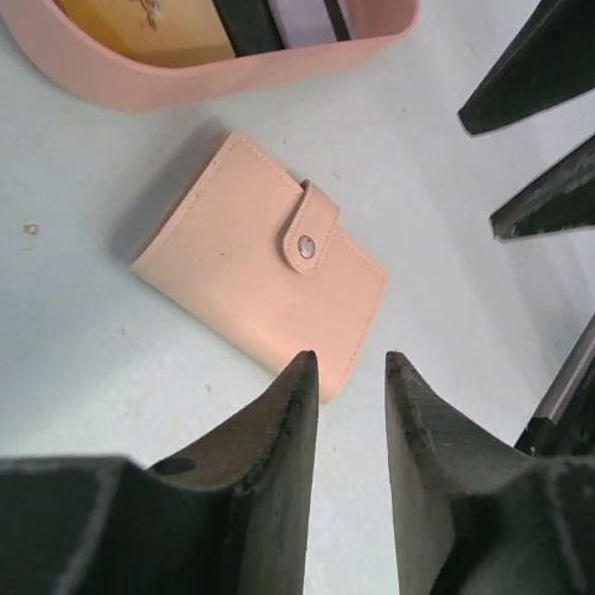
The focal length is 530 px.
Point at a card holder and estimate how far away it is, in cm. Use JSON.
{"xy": [253, 257], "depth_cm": 21.8}
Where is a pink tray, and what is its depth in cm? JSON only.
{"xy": [128, 86], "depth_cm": 17.8}
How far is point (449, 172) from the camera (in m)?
0.34
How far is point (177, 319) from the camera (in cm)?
21.2
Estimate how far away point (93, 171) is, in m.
0.20
